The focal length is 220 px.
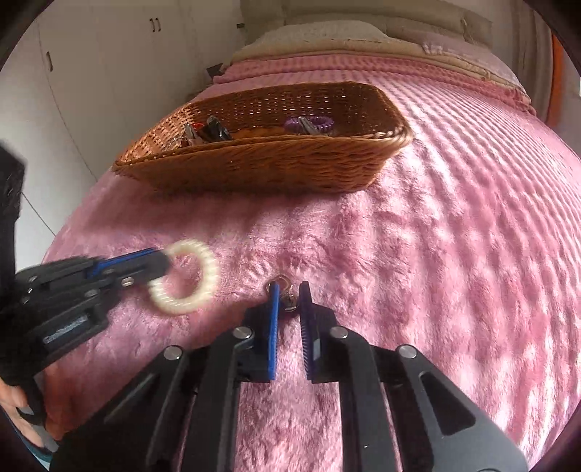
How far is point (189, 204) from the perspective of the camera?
0.21 meters

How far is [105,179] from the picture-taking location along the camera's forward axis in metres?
0.32

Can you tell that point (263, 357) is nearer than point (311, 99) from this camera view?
Yes

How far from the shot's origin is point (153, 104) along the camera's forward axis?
106.3 cm

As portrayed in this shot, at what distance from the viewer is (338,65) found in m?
0.65

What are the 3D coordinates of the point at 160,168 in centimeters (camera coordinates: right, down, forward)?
(-11.1, -5.8, 16.3)

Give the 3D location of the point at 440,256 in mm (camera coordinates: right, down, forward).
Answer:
(105, 14, 130)

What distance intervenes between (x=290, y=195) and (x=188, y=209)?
0.326 feet

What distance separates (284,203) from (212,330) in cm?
11.3

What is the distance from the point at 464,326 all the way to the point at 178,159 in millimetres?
229

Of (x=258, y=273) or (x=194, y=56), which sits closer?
(x=258, y=273)

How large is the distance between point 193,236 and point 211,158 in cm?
6.8

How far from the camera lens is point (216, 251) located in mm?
163

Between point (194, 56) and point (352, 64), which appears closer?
point (352, 64)

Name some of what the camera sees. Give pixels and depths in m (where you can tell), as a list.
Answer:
- wicker basket (261,149): 0.137 m
- small metal earring (280,281)
- purple spiral tie (316,121)

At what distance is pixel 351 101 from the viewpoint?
24.2cm

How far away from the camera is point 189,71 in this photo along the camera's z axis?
129.5 cm

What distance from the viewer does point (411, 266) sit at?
13.1 centimetres
